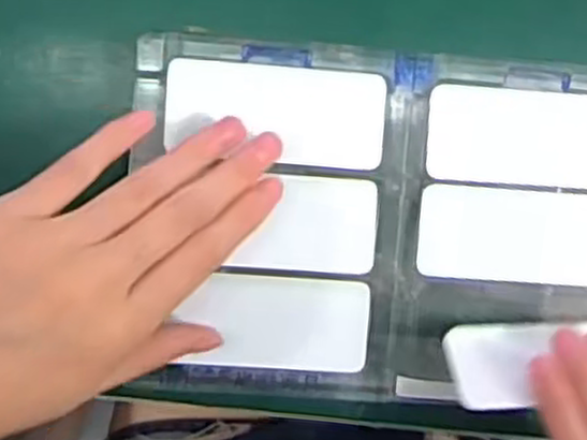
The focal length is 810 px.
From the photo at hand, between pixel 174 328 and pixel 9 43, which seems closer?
pixel 174 328

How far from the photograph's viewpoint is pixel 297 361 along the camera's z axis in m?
0.317

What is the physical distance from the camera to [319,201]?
0.309 meters

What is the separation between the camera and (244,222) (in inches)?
11.25

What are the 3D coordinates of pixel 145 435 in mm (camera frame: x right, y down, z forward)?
(-99, 143, 544)

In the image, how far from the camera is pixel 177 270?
271 millimetres

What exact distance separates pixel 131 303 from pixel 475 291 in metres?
0.139

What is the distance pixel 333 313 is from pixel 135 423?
28.4 cm

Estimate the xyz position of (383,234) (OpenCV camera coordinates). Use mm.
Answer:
(35, 6, 314)

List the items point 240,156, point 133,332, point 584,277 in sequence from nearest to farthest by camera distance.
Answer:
point 133,332 → point 240,156 → point 584,277

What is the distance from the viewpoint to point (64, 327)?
25.1cm

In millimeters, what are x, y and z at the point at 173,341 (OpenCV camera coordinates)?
(-42, 42, 283)

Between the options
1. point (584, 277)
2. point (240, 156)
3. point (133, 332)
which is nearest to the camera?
point (133, 332)

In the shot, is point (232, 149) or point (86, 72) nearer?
point (232, 149)

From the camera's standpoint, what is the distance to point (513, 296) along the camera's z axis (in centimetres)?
32.5

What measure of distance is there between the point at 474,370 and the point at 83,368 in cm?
13.6

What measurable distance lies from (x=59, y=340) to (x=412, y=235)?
0.454 ft

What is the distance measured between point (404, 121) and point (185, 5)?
3.96 inches

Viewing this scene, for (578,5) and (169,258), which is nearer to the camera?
(169,258)

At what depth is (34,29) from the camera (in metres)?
0.322

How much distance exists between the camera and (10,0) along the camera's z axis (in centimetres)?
31.8

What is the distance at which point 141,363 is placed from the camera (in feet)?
0.912

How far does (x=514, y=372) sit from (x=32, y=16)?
22.8cm
